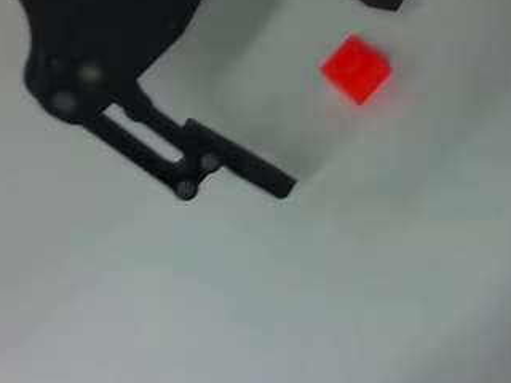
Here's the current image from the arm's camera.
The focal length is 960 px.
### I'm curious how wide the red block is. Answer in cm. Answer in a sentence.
I'd put it at 1.8 centimeters.

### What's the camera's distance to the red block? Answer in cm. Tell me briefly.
30.7 centimeters.

